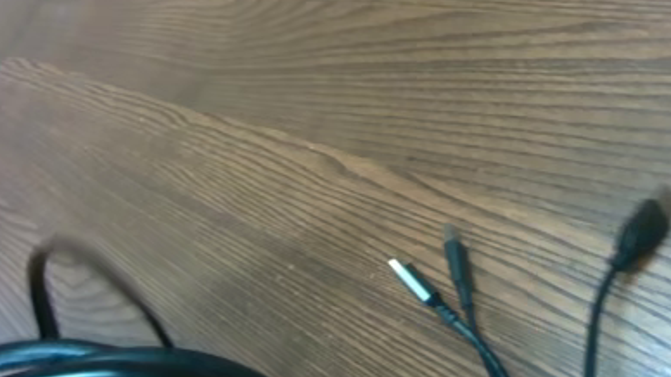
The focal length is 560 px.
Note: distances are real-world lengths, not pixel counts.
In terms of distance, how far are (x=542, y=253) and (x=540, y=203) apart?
1.10 inches

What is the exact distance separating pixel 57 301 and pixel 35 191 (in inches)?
6.73

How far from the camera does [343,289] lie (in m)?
0.339

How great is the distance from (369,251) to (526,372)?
121mm

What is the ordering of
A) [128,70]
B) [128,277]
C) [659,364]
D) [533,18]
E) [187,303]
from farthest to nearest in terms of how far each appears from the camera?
[128,70] > [128,277] > [187,303] > [533,18] > [659,364]

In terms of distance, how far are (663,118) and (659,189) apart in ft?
0.128

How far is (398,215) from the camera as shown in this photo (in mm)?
337

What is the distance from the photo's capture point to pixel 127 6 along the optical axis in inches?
27.95

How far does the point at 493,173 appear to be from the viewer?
1.012 ft

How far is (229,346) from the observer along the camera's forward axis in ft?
1.233

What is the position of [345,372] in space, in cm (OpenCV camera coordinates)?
(0.6, 10.3, 31.4)

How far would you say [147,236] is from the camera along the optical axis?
0.482m

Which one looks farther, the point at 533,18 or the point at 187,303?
the point at 187,303

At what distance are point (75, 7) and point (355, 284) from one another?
66.2 centimetres

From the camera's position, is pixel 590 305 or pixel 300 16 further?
pixel 300 16

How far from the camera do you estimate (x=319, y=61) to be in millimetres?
445

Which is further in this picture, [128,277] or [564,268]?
[128,277]

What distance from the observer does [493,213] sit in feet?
0.980

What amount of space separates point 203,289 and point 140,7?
0.410m

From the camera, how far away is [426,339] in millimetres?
292

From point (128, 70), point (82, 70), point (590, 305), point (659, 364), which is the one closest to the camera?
point (659, 364)

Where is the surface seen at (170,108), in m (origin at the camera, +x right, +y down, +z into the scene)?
(-0.150, -0.074, 0.546)

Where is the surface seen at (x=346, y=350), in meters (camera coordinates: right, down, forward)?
(0.007, 0.092, 0.320)
